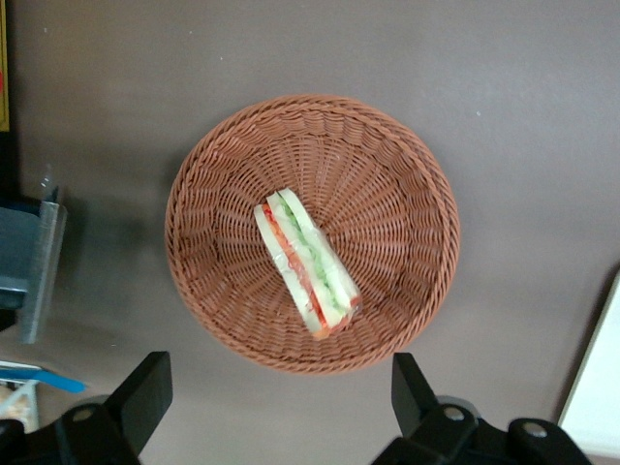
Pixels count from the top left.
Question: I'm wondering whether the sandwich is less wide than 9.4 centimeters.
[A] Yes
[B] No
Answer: A

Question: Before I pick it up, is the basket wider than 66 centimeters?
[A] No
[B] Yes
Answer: A

